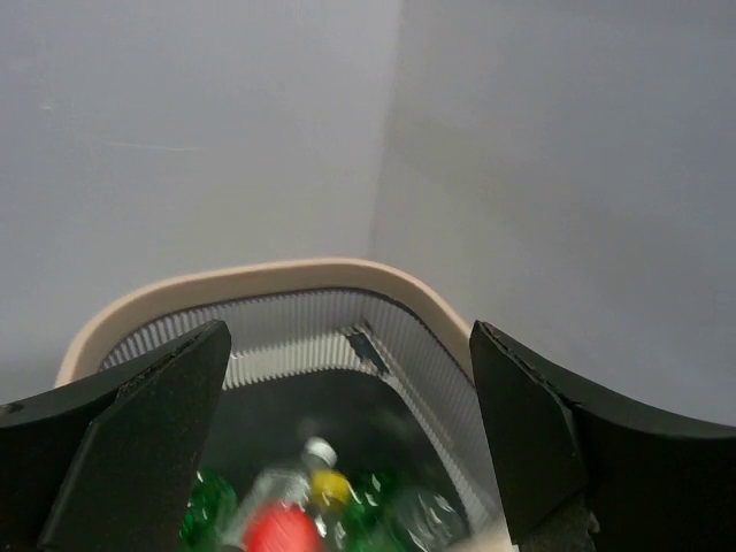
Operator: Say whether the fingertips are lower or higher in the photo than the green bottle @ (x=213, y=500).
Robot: higher
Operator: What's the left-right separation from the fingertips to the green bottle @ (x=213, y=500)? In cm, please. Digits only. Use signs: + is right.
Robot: -11.5
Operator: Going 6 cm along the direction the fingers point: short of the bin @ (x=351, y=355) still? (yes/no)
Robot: yes
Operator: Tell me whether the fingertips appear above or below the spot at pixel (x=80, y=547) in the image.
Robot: above
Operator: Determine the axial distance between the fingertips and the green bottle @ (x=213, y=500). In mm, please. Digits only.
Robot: 6
